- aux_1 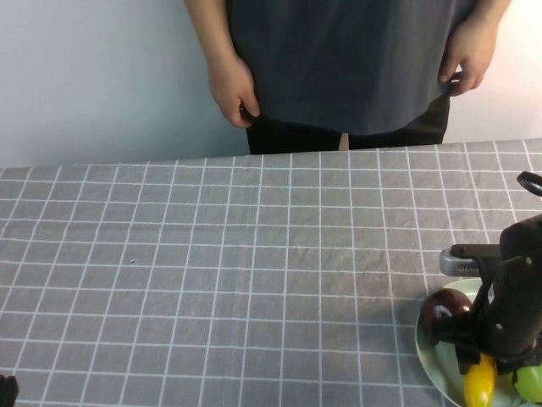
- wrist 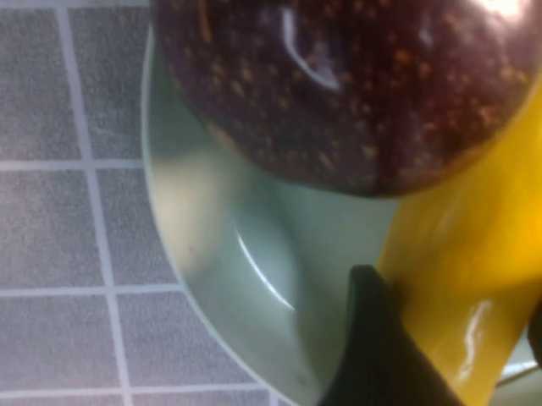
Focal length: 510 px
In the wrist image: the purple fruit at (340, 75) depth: 3.1 in
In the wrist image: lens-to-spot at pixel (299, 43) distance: 3.1 in
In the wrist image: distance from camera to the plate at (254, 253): 5.7 in
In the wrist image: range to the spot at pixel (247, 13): 3.1 in
